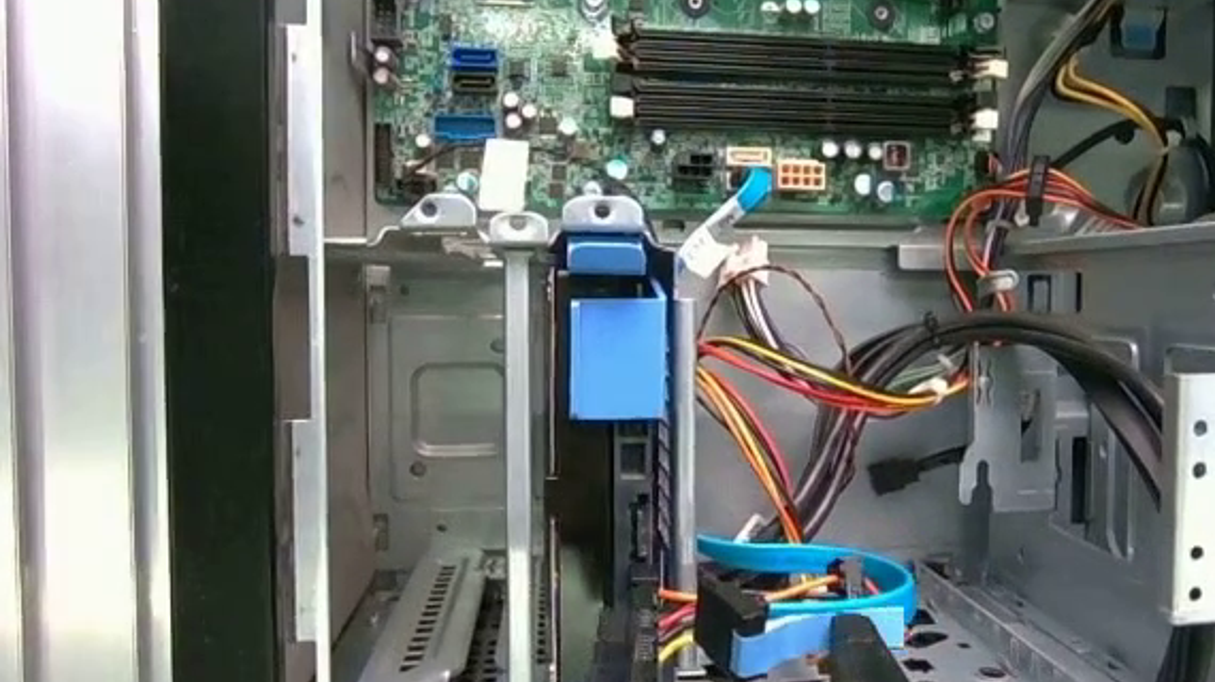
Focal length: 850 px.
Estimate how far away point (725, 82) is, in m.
0.325
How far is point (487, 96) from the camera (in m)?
0.314
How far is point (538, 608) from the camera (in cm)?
18.8
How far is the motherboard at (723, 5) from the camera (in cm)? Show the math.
True span: about 24.4 cm
Endpoints: (372, 2), (996, 8)
Span in pixels = sqrt((996 - 372)^2 + (8 - 2)^2) = 624 px
Depth = focal length * true span / span in pixels = 850 * 24.4 / 624 = 33.2 cm
